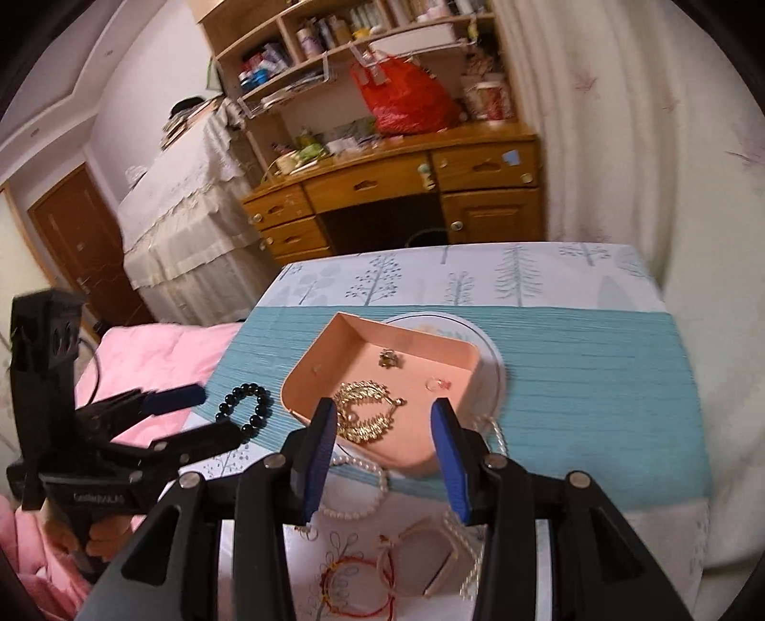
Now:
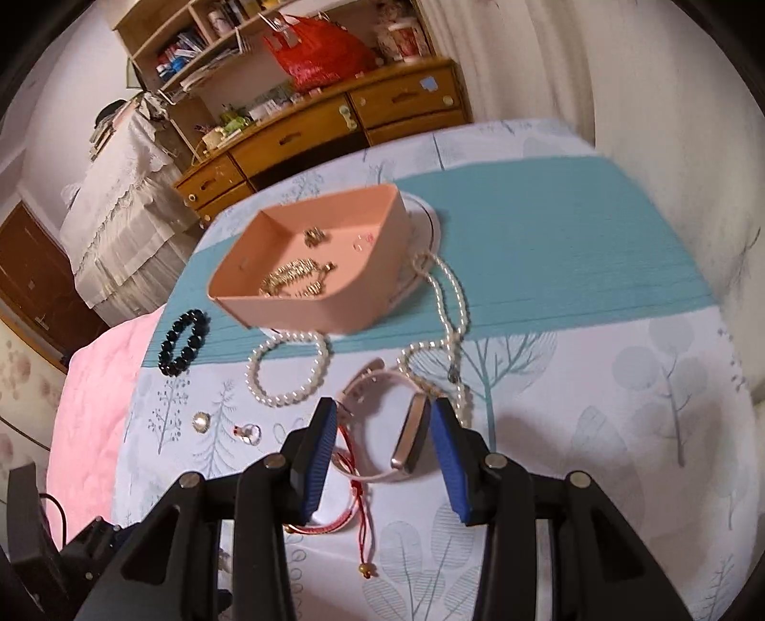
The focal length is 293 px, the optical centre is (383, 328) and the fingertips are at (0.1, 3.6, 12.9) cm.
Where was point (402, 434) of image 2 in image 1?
[436, 576]
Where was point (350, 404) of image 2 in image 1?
[400, 543]
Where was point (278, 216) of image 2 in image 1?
[356, 324]
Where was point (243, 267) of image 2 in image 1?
[315, 371]
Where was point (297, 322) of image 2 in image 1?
[363, 452]
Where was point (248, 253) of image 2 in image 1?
[322, 357]
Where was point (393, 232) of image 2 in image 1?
[464, 388]
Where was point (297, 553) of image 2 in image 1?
out of view
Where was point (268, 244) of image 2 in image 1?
[342, 348]
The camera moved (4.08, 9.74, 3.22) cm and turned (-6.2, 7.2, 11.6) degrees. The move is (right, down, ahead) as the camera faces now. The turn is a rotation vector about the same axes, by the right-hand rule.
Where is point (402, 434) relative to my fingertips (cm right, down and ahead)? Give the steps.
Same point in image 1: (436, 576)
Lens distortion: too large to triangulate
Depth ≈ 13.8 cm
Right of the camera ≈ 0.9 cm
Down from the camera ≈ 5.2 cm
Offset = (right, down, depth) − fingertips = (0.9, 5.2, 13.8) − (0.1, 3.6, 12.9) = (0.8, 1.6, 0.9) cm
Would closing now pinch that exact spot? maybe
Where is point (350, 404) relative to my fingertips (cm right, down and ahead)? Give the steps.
Same point in image 1: (400, 543)
Lens distortion: too large to triangulate
Depth ≈ 17.6 cm
Right of the camera ≈ -2.1 cm
Down from the camera ≈ 4.7 cm
Offset = (right, down, depth) − fingertips = (-2.1, 4.7, 17.6) − (0.1, 3.6, 12.9) = (-2.2, 1.1, 4.7) cm
Would closing now pinch that exact spot? no
